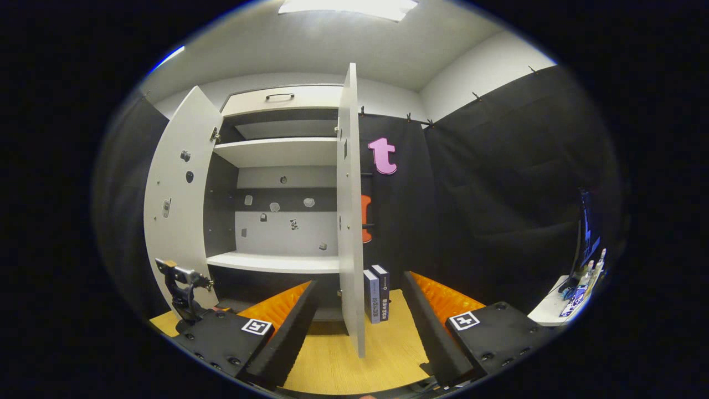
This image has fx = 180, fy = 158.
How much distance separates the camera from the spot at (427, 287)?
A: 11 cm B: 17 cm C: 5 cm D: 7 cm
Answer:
A
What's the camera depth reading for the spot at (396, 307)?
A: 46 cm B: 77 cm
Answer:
B
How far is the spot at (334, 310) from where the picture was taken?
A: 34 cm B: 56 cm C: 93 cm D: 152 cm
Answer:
B
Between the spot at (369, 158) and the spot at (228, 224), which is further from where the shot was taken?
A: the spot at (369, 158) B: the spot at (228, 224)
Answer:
A
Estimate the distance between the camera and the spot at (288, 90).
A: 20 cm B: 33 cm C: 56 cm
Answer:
C
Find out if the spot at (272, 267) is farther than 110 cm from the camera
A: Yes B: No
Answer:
B
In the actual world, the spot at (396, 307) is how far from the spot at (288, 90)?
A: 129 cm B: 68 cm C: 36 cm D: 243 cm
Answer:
A
